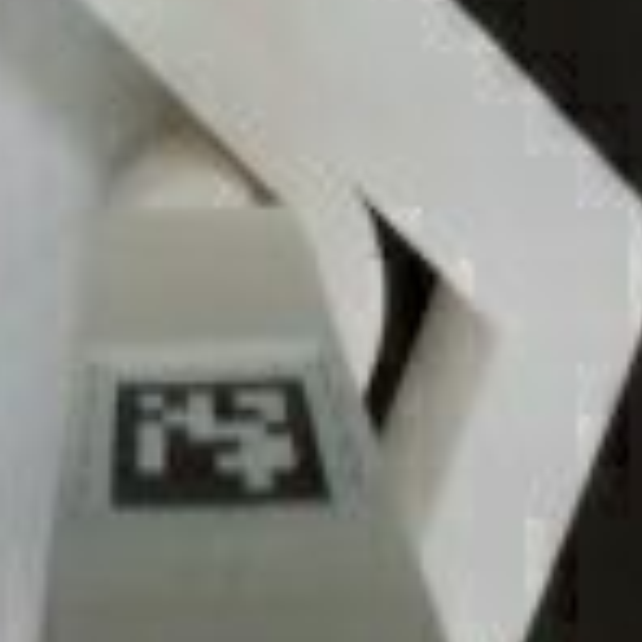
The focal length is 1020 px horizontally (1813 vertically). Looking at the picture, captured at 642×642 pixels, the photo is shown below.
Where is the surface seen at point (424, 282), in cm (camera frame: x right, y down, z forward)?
(1.9, -0.4, 19.2)

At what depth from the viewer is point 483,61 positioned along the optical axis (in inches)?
6.37

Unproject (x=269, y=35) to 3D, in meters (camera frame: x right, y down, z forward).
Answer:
(-0.008, -0.024, 0.156)

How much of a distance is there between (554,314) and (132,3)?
72 mm

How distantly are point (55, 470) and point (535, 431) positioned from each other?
0.08 meters

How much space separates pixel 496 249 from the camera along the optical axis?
166mm

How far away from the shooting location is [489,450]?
170 millimetres

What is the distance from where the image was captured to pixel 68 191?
0.579 feet

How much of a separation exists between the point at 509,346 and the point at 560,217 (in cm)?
1.4

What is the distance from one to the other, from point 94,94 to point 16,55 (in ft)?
0.04

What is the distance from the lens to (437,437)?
17.4cm

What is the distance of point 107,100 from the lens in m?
0.18

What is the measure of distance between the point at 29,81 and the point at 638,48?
10.7 cm

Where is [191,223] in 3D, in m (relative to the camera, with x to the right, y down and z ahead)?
(-0.019, -0.008, 0.147)

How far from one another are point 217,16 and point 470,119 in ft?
0.13

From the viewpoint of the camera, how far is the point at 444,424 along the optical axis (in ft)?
0.57

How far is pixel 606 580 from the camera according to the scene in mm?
207

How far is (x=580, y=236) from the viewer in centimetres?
16.8
